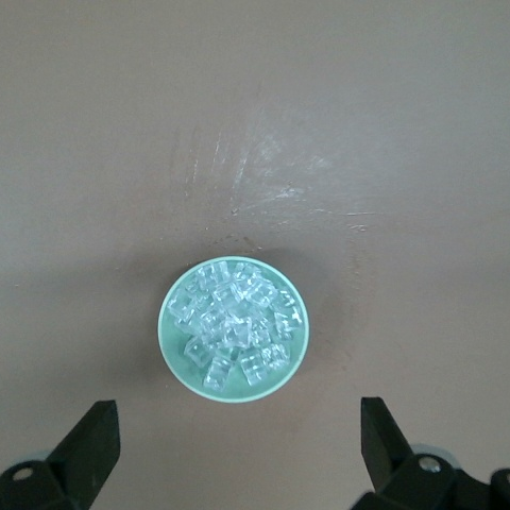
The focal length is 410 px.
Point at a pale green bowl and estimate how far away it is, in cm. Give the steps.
Location: (237, 392)
Edge pixels: (158, 329), (308, 329)
Size in pixels = 308 − 158 = 150 px
Actual size ≈ 13.3 cm
Depth = focal length × actual size ÷ size in pixels = 410 × 13.3 ÷ 150 = 36.4 cm
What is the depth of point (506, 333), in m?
0.429
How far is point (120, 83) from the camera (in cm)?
38.9
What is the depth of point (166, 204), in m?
0.404
